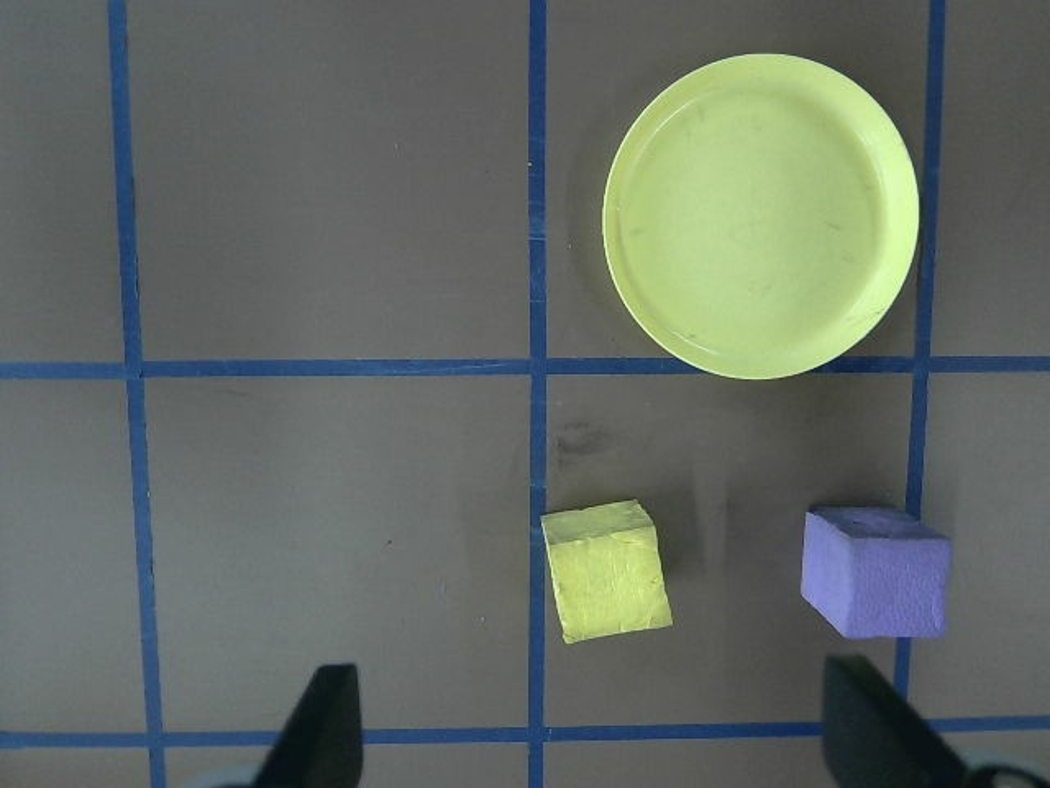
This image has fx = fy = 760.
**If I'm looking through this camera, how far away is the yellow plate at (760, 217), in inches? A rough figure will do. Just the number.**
18

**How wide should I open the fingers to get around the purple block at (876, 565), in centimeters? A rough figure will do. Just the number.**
8

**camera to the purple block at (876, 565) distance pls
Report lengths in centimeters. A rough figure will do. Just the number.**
42

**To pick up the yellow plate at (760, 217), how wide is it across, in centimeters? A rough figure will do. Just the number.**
19

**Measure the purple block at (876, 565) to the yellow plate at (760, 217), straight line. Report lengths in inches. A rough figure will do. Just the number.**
8

